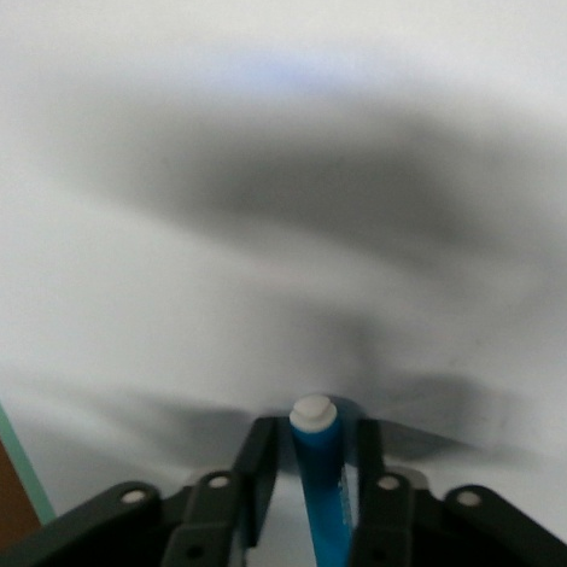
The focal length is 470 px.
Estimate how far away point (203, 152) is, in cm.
13.3
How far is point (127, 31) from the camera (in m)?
0.124
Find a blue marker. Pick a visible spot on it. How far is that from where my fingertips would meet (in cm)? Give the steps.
Where the fingertips would meet: pixel (319, 449), depth ~ 16.4 cm
Blue marker: pixel (316, 425), depth ~ 14.6 cm
Ahead = object depth - fingertip depth = 14.6 - 16.4 = -1.8 cm
Right of the fingertips ~ 0.0 cm
Down from the fingertips ~ -1.4 cm
Straight-line distance = sqrt(ahead**2 + right**2 + down**2) = sqrt((-1.8)**2 + 0.0**2 + (-1.4)**2) = 2.3 cm
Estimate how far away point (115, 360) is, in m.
0.156
